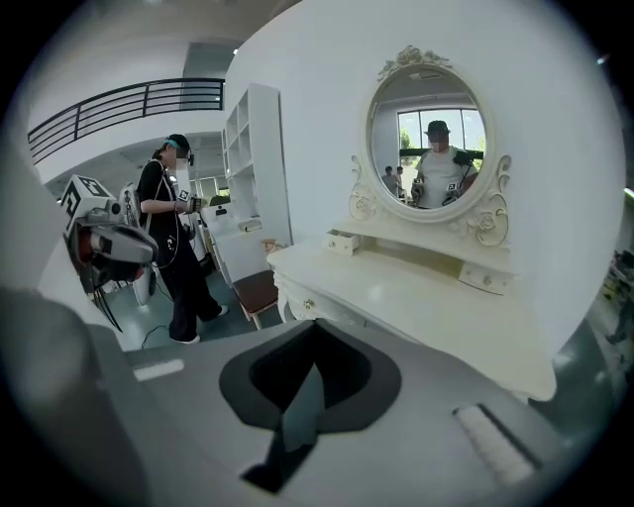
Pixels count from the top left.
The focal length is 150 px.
### What's the distance from my viewpoint to the point at (253,158)?
0.818 m.

### How far would I have to move to get from the point at (253,158) to the point at (442,247) in a straight line?
1.089 m.

### How long would a straight line from the point at (271,219) to the point at (232,178) be?
0.651 m.

### Range to the point at (271,219)?
1.048 m.

### Give me the depth of the point at (279,255).
0.618 m.

### Tell me the distance from the viewpoint to the point at (392,323).
0.274 m.

